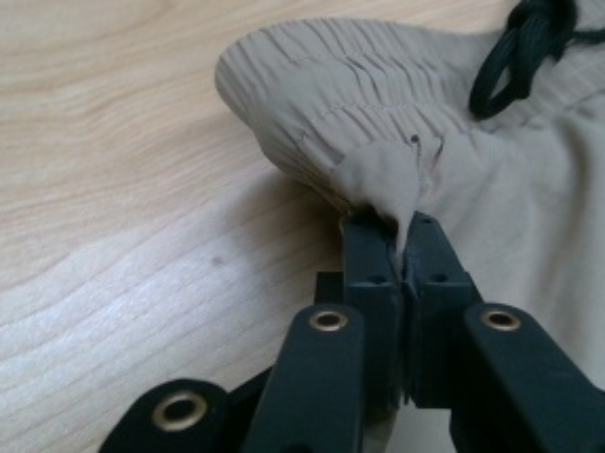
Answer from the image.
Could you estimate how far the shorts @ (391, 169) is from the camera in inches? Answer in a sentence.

The z-distance from the camera to the shorts @ (391, 169) is 4.1in.

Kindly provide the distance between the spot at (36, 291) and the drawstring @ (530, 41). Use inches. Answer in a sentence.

The Euclidean distance from the spot at (36, 291) to the drawstring @ (530, 41) measures 7.6in.

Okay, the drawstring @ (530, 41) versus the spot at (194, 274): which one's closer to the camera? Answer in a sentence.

Weighing the drawstring @ (530, 41) against the spot at (194, 274) for camera distance, the nearer is the spot at (194, 274).

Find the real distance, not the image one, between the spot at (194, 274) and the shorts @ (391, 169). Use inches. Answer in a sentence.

The distance of the spot at (194, 274) from the shorts @ (391, 169) is about 2.6in.

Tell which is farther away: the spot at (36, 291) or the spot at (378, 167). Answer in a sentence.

As for the spot at (36, 291) and the spot at (378, 167), the farther away is the spot at (36, 291).

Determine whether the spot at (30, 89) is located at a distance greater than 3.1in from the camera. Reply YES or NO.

YES

